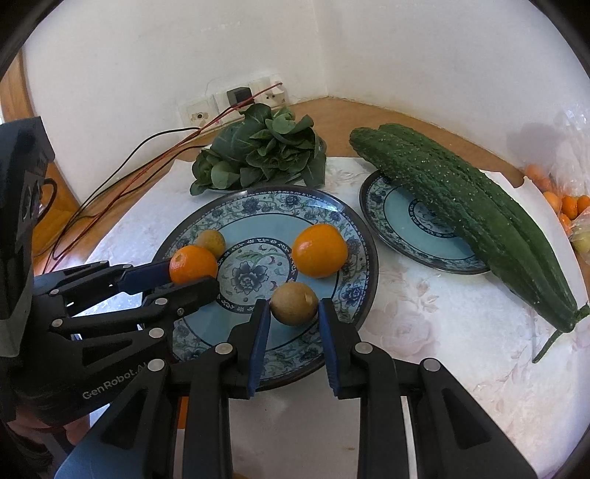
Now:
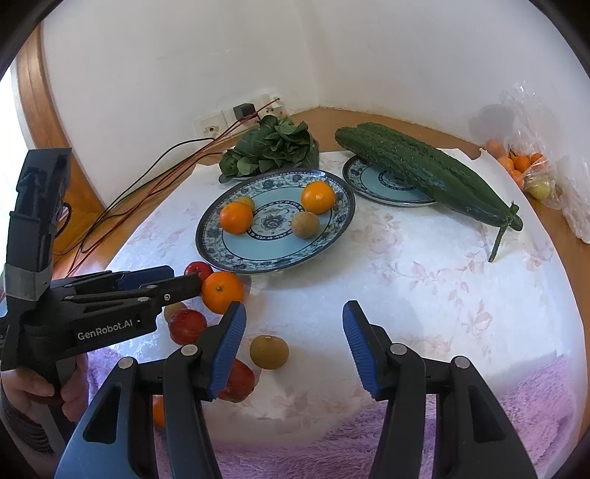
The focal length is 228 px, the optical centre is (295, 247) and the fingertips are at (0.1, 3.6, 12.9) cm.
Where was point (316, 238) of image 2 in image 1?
[308, 327]
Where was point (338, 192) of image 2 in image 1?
[351, 238]
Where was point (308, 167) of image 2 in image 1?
[309, 183]
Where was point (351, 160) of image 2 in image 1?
[371, 178]
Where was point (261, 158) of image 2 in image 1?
[244, 166]
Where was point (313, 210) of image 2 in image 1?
[311, 273]
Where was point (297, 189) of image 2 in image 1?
[290, 219]
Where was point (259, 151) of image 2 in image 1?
[242, 155]
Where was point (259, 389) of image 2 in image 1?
out of view
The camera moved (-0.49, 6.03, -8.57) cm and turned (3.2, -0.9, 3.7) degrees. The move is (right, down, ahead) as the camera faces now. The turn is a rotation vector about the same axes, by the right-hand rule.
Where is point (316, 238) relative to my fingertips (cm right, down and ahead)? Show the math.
Same point in image 1: (308, 327)
Lens distortion: small
Without the rotation = (308, 327) rotated by (-3.2, 0.9, -3.7) degrees = (318, 341)
Parallax in y = 341 - 238 = 103 px
Pixels from centre = 341 - 247 = 94 px
Depth = (focal length * move down - pixels from centre * move ahead) / parallax = (228 * 6.03 - 94 * (-8.57)) / 103 = (1374.84 - (-805.58)) / 103 = 2180.42 / 103 = 21.2 cm
Right of the camera = (x - centre x) * depth / focal length = (316 - 295) * 21.2 / 228 = 2.0 cm
Down from the camera = (y - centre y) * depth / focal length = (238 - 247) * 21.2 / 228 = -0.8 cm
From the fingertips = (right, down, depth) - fingertips = (2.0, -0.8, 21.2) - (0.1, 3.6, 12.9) = (1.9, -4.4, 8.3) cm
Between the fingers? no
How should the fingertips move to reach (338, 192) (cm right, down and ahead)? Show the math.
Same point in image 1: (351, 238)
Lens distortion: small
Without the rotation = (351, 238) rotated by (-3.2, 0.9, -3.7) degrees = (354, 247)
Parallax in y = 247 - 192 = 55 px
Pixels from centre = 247 - 247 = 0 px
Depth = (focal length * move down - pixels from centre * move ahead) / parallax = (228 * 6.03 - 0 * (-8.57)) / 55 = (1374.84 - 0) / 55 = 1374.84 / 55 = 25.0 cm
Right of the camera ~ 4.8 cm
Down from the camera ~ -6.2 cm
From the fingertips = (right, down, depth) - fingertips = (4.8, -6.2, 25.0) - (0.1, 3.6, 12.9) = (4.7, -9.8, 12.1) cm
Between the fingers? no
